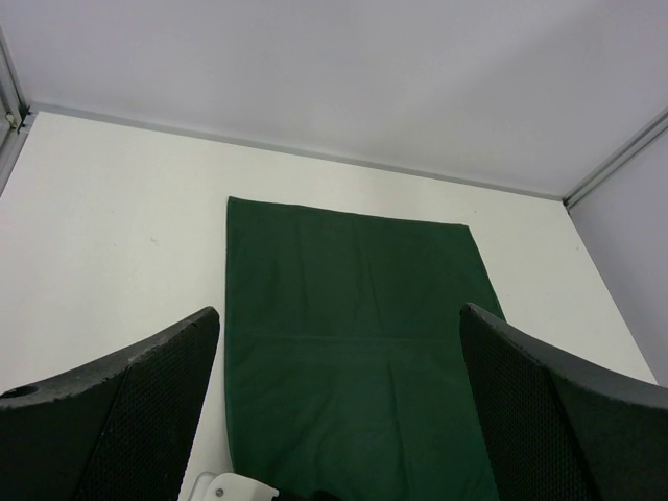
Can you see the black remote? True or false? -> False.
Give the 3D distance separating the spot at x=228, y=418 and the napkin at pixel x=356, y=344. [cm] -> 20.3 centimetres.
